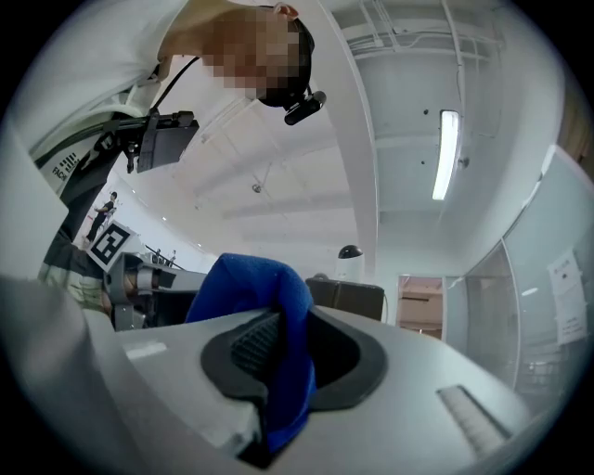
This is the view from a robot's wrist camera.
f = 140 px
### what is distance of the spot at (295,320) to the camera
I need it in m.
0.09 meters.

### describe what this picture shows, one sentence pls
A fisheye view from a gripper holding blue fabric in its dark jaws, with a person wearing head-mounted gear leaning in from above in a white room with a ceiling light.

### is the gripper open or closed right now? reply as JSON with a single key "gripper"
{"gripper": "closed"}

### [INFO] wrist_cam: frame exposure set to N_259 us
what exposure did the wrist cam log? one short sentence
The wrist cam exposure was set to N_259 us.

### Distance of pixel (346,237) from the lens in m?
3.59 meters.

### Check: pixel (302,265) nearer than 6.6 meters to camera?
Yes.

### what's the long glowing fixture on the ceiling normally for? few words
lighting the room

